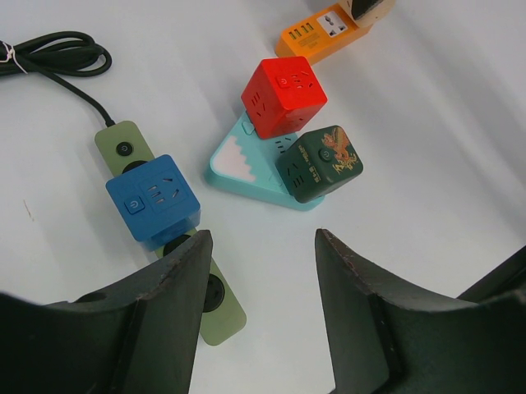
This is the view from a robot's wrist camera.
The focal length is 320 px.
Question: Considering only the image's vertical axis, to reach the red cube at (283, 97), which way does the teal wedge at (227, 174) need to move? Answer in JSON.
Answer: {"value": "up"}

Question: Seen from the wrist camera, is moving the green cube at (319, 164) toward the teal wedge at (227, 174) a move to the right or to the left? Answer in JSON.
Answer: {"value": "left"}

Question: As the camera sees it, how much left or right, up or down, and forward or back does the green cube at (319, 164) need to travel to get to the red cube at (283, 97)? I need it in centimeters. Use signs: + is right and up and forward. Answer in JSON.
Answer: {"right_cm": -3.2, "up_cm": 6.7, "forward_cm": 1.1}

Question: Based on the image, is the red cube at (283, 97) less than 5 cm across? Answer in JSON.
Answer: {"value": false}

